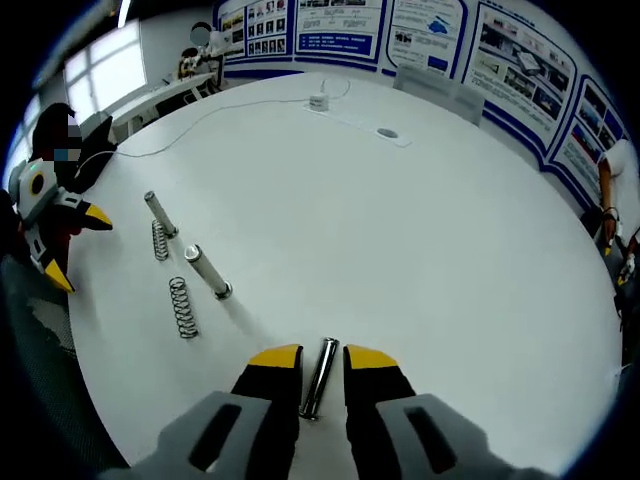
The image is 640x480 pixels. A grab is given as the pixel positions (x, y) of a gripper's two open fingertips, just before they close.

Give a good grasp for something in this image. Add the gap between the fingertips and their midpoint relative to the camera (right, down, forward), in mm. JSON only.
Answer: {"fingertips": [[205, 251], [222, 301]], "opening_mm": 46, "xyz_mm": [-79, 20, 134]}

